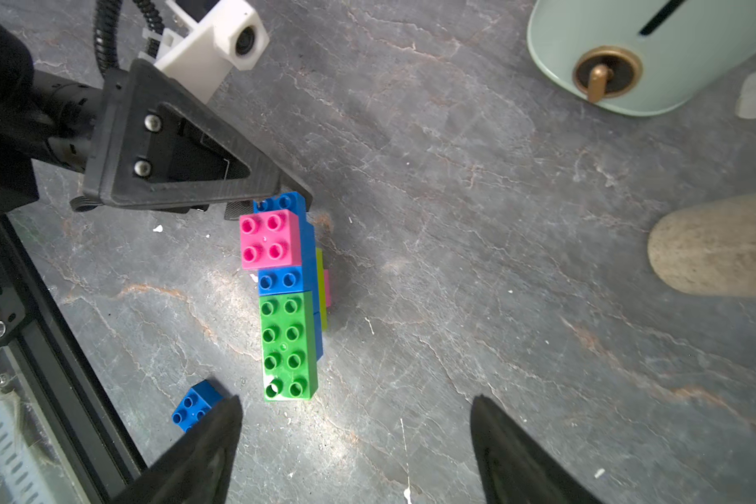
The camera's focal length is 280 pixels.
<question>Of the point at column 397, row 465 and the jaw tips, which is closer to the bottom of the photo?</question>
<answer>The point at column 397, row 465.</answer>
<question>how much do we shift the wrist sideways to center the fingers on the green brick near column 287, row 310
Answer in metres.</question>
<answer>0.046 metres to the left.</answer>
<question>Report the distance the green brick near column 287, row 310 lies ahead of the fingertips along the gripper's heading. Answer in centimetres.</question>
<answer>8.4 centimetres.</answer>
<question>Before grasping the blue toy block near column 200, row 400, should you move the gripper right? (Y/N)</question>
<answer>N.</answer>
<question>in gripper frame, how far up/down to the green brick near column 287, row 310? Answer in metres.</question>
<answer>0.025 metres down.</answer>
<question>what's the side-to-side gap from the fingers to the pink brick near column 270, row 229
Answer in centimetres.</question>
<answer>5.2 centimetres to the left.</answer>
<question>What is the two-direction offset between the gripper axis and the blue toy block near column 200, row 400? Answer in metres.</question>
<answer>0.139 metres to the left, 0.132 metres down.</answer>
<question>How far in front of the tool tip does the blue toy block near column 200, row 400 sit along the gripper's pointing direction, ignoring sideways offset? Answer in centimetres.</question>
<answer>10.4 centimetres.</answer>
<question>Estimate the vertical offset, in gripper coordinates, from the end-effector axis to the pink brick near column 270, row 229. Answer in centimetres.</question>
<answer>2.4 centimetres up.</answer>
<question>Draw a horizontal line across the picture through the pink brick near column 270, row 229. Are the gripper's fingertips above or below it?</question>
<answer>Below.</answer>
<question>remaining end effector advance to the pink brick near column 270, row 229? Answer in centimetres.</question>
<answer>9.0 centimetres.</answer>
